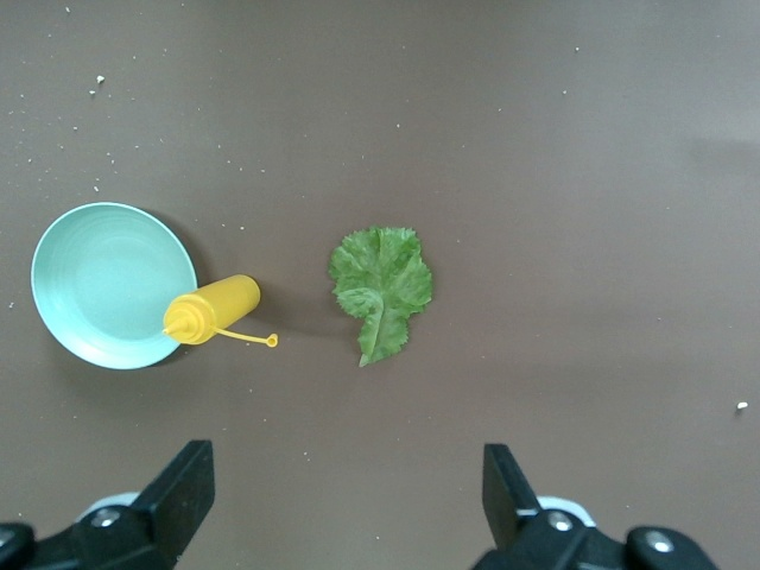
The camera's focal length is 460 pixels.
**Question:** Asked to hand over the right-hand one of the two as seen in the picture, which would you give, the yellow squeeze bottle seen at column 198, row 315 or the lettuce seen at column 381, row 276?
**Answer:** the lettuce

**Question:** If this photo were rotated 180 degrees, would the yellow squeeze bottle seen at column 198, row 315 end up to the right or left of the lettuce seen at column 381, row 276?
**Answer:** right

